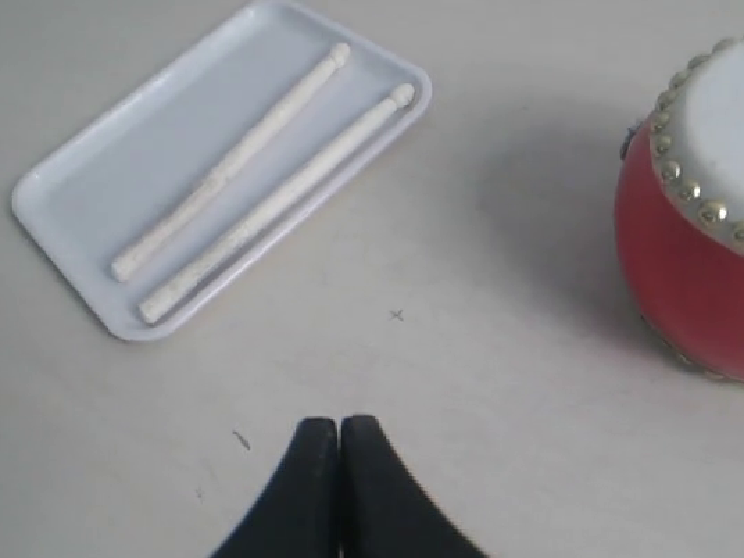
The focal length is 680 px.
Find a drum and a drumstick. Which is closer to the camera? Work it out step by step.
Drum: at (696, 186), depth ≈ 25.7 cm
Drumstick: at (131, 260), depth ≈ 43.7 cm
Depths: 25.7 < 43.7
Closer to the camera: drum
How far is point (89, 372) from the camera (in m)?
0.407
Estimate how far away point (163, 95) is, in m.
0.520
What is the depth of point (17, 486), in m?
0.379
